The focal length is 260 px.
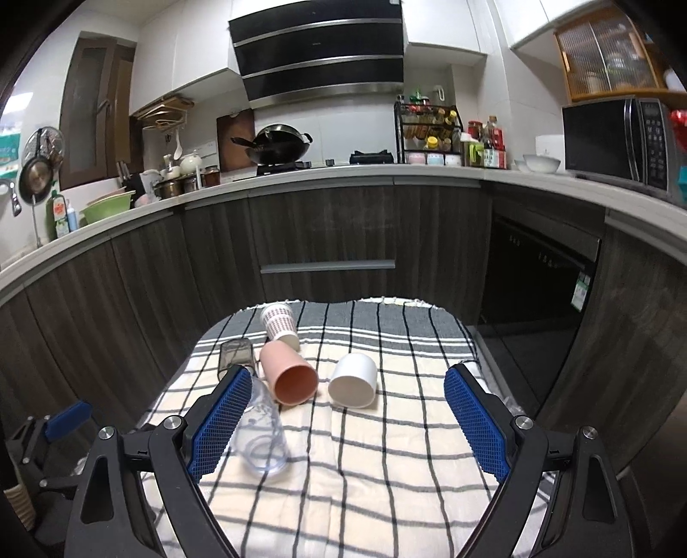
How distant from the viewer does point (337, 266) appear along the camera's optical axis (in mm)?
1121

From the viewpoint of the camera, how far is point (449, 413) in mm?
340

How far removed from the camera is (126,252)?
723 millimetres

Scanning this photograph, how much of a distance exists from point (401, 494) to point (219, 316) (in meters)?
1.291

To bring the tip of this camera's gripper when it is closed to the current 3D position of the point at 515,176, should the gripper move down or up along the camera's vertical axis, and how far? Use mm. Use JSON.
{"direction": "up", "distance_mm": 410}

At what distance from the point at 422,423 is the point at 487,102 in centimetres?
147.8

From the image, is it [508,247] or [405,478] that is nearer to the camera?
[405,478]

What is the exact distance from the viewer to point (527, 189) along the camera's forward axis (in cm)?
63.7

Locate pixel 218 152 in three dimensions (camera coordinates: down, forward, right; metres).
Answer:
(-0.936, 1.396, -0.846)

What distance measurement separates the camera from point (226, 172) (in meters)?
1.458

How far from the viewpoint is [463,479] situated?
238 mm

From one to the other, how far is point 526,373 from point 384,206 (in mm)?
809

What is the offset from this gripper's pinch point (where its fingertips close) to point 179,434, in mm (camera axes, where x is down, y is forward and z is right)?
(9, -65, -56)

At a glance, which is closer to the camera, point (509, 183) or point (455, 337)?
point (455, 337)

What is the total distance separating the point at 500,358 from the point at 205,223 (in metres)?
1.403

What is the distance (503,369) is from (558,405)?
380 mm

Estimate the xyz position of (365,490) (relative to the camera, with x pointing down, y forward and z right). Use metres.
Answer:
(0.228, 0.246, 0.021)

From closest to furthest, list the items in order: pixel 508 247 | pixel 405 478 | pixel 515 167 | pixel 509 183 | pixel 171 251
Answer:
pixel 405 478
pixel 509 183
pixel 508 247
pixel 515 167
pixel 171 251

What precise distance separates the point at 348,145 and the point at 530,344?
1.382 meters

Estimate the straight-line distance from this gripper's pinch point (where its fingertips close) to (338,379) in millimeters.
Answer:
240

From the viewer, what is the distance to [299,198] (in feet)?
3.277

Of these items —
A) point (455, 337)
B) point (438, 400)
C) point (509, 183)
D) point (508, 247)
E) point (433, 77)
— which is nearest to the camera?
point (438, 400)

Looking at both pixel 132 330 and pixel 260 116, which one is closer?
pixel 132 330

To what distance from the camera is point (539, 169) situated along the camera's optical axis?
672 millimetres

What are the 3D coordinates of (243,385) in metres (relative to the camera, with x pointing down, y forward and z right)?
(0.039, 0.104, -0.045)

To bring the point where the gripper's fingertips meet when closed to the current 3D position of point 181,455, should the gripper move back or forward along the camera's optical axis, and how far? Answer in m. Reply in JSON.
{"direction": "back", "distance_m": 0.072}

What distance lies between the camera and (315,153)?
4.648ft
